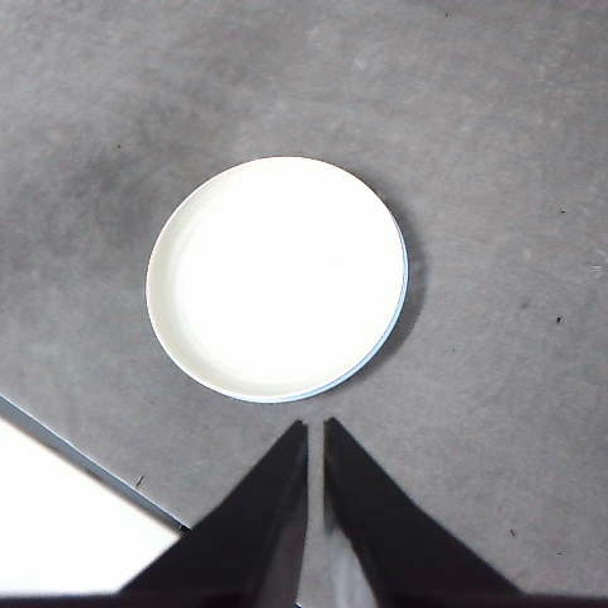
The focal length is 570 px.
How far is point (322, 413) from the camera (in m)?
0.42
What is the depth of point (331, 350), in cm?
42.9
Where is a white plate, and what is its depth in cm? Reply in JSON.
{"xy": [275, 278], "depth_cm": 46.7}
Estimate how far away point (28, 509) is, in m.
0.45
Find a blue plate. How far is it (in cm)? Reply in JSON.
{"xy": [395, 305], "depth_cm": 41.9}
